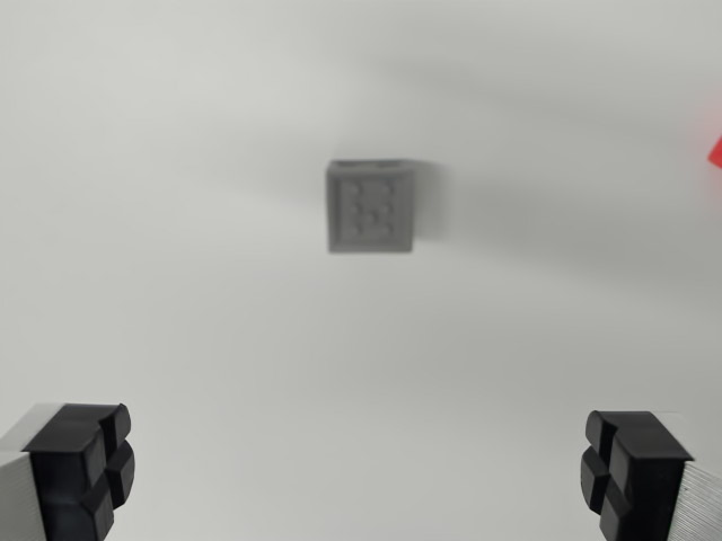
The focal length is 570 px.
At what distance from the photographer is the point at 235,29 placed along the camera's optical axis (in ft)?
1.25

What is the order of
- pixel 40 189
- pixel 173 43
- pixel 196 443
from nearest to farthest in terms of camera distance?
1. pixel 173 43
2. pixel 40 189
3. pixel 196 443

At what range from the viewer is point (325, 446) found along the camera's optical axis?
46.6cm

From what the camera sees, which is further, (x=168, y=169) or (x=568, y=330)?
(x=568, y=330)

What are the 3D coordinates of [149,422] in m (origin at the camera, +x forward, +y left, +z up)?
(0.461, 0.177, -0.120)

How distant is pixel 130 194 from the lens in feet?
1.35

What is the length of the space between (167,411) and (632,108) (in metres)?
0.41

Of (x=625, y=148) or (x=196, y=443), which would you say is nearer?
(x=625, y=148)

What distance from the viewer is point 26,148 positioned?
0.40 m

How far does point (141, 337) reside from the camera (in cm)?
44.1

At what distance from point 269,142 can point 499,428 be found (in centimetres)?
28.4

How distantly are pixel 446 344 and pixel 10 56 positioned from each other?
0.37 metres

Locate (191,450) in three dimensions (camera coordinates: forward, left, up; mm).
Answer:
(468, 146, -145)

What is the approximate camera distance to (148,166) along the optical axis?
405mm

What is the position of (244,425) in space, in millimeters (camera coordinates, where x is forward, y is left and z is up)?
(461, 101, -123)

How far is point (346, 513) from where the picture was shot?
48.3 centimetres

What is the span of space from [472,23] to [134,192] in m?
0.26

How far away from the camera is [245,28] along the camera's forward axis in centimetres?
38.0

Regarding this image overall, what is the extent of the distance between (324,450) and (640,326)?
0.869 feet

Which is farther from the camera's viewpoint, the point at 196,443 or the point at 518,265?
the point at 196,443

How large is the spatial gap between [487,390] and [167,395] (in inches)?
9.96

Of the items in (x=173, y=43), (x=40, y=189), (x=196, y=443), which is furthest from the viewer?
(x=196, y=443)

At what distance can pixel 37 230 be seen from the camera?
16.50 inches
